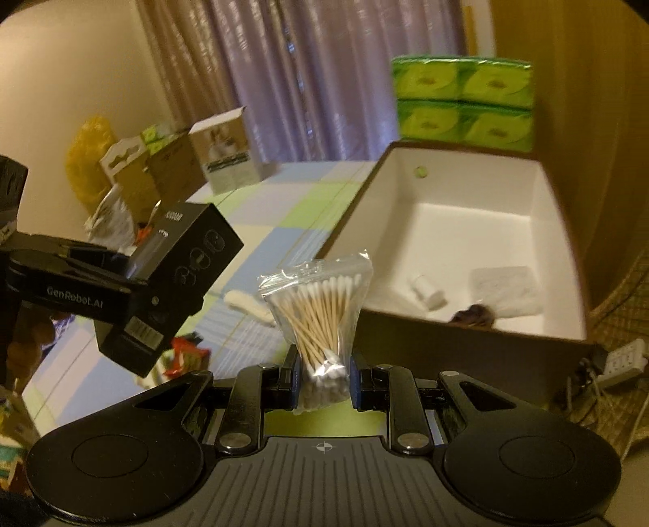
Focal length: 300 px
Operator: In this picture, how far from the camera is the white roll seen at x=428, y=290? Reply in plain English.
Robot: Along the camera's viewing axis, the white roll seen at x=428, y=290 is 34.1 centimetres out.
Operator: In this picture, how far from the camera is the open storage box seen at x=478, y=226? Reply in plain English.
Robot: Along the camera's viewing axis, the open storage box seen at x=478, y=226 is 43.6 centimetres out.
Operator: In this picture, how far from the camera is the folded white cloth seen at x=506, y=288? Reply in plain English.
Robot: Along the camera's viewing axis, the folded white cloth seen at x=506, y=288 is 31.4 centimetres out.
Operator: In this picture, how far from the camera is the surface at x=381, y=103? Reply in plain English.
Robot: Along the camera's viewing axis, the surface at x=381, y=103 is 129.2 centimetres out.
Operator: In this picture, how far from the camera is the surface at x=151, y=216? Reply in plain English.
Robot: Along the camera's viewing axis, the surface at x=151, y=216 is 121.5 centimetres out.
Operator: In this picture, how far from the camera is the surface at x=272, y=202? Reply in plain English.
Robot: Along the camera's viewing axis, the surface at x=272, y=202 is 63.5 centimetres out.
